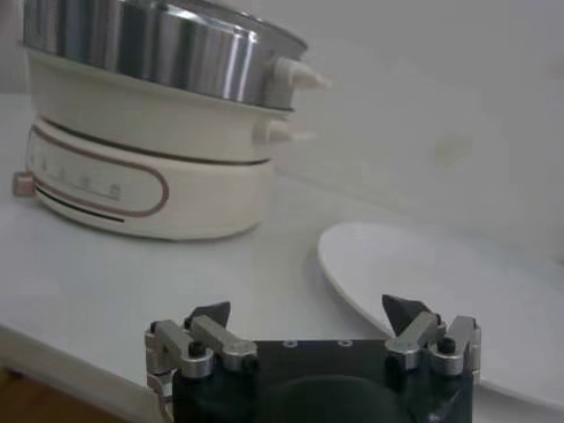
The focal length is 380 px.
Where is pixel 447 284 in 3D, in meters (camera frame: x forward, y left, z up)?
(0.442, -0.197, -0.087)

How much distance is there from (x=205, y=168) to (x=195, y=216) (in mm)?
49

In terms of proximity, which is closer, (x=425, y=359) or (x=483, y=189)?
(x=425, y=359)

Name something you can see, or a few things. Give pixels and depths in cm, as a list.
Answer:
- steamer (151, 115): 32.8 cm
- plate (461, 299): 41.6 cm

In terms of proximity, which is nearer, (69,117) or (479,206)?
(69,117)

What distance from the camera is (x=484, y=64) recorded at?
2.120ft

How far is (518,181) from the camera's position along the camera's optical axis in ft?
2.21

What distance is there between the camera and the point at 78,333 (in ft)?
0.81

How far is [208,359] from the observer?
0.14 metres

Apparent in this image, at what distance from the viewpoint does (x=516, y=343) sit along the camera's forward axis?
1.145 feet

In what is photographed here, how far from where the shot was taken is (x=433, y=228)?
0.69m

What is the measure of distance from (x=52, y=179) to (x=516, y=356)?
0.46 metres

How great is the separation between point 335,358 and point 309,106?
651mm

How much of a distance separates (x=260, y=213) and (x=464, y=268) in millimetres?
274

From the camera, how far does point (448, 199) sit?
713mm

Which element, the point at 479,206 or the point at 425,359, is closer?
the point at 425,359

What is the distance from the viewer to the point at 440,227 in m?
0.71

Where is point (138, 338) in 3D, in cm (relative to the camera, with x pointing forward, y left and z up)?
(25.4, 9.6, -8.5)
